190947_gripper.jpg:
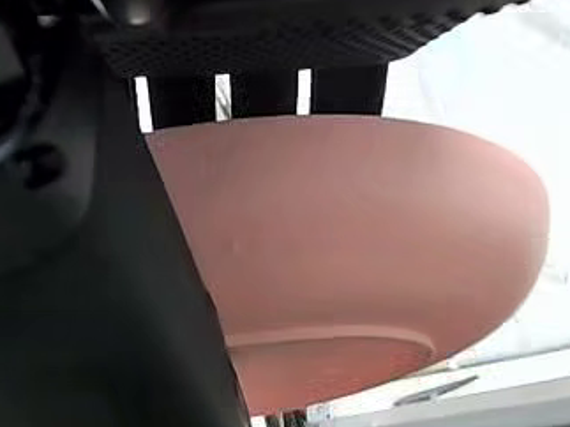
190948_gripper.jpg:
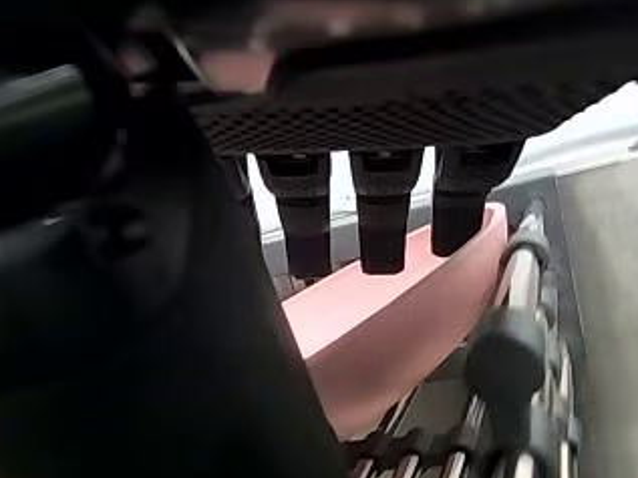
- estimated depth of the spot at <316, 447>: 6 cm
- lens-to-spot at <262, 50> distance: 5 cm
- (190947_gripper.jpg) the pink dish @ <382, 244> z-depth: 8 cm
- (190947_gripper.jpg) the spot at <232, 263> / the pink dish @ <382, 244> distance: 2 cm
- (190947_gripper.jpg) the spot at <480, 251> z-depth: 9 cm
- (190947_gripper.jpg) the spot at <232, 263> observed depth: 7 cm
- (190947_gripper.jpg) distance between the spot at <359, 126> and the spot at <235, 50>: 2 cm
